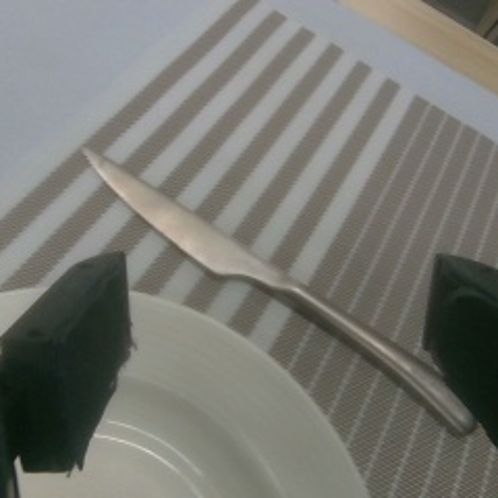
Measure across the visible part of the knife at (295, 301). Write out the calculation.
Physical span ≈ 22.4 cm
Edge pixels: (91, 165), (474, 422)
Span in the image = sqrt((474 - 91)^2 + (422 - 165)^2) = 461 px
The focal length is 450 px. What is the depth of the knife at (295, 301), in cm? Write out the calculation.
Distance from the camera = focal length * physical span / span in the image = 450 * 22.4 / 461 = 21.9 cm
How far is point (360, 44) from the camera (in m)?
0.32
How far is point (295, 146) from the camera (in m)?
0.27
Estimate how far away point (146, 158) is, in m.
0.24
